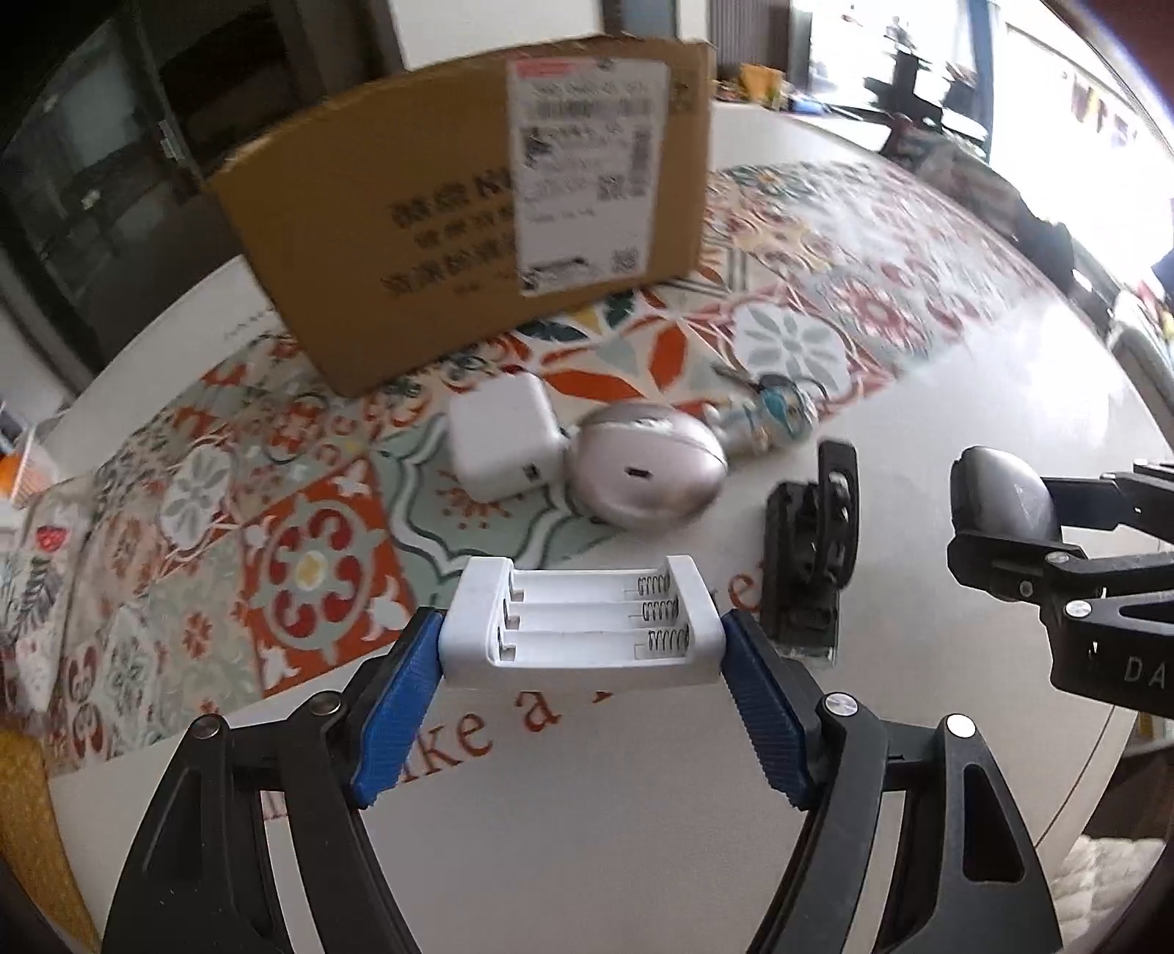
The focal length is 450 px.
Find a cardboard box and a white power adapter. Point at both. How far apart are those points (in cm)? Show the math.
Cardboard box: pixel (469, 219), depth ≈ 17.0 cm
White power adapter: pixel (507, 439), depth ≈ 17.2 cm
Difference across the image ≈ 10.4 cm
Depth difference = 17.2 − 17.0 = 0.2 cm
Straight-line distance = √(difference across the image² + depth difference²) = √(10.4² + 0.2²) = 10.4 cm
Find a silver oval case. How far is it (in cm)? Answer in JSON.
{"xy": [646, 478], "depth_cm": 15.9}
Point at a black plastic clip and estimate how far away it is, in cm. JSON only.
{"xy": [807, 557], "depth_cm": 13.7}
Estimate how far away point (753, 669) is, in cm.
8.5
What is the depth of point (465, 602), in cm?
11.7
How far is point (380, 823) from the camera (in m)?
0.129
